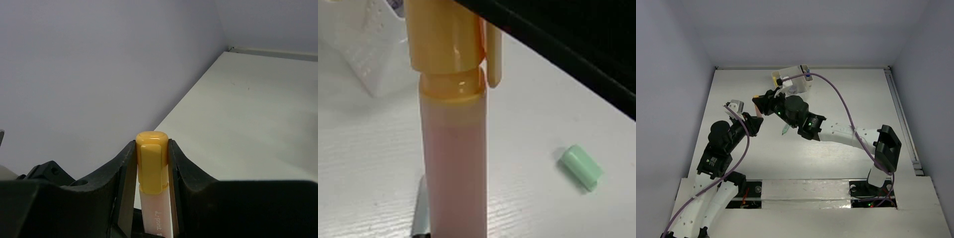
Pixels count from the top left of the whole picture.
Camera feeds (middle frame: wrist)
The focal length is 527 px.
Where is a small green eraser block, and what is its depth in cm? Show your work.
Pixel: (580, 166)
Opposite edges: (566, 150), (597, 182)
Size in the image = √((597 - 566)² + (182 - 150)²) = 45 px
Actual size ≈ 4.1 cm
Depth = focal length × actual size / size in the image = 527 × 4.1 / 45 = 48.0 cm
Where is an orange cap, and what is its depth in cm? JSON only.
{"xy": [446, 34], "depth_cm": 9.7}
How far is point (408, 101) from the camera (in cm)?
47.6
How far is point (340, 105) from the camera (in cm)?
45.0
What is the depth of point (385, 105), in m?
0.465
